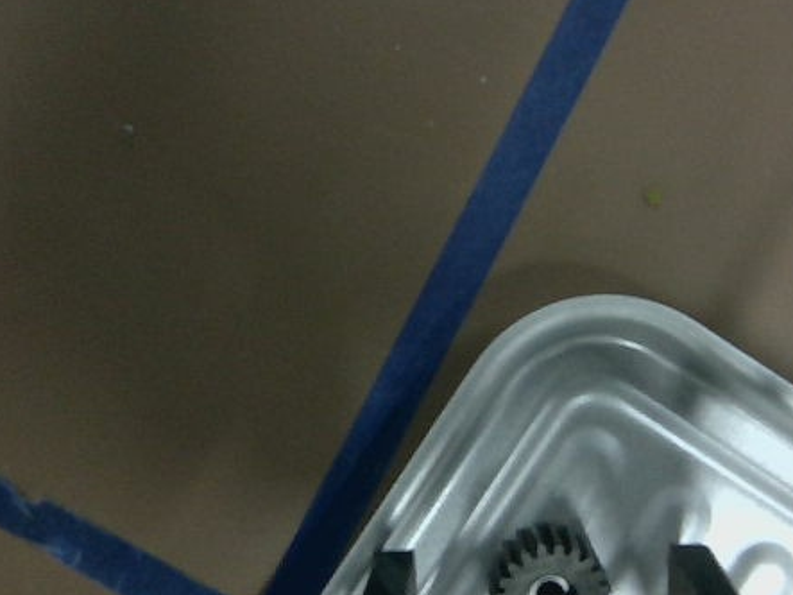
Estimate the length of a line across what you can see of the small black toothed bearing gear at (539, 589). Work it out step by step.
Actual span ≈ 2.3 cm
Opposite edges: (491, 589), (609, 589)
Span in the image = 609 - 491 = 118 px
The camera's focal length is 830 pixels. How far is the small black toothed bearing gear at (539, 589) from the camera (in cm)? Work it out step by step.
Distance from the camera = focal length · actual span / span in the image = 830 · 2.3 / 118 = 16.2 cm
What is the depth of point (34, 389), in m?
0.17
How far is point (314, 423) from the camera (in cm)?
17.0
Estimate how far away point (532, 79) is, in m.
0.17
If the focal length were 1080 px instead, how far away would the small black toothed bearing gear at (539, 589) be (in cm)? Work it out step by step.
Distance from the camera = focal length · actual span / span in the image = 1080 · 2.3 / 118 = 21.1 cm
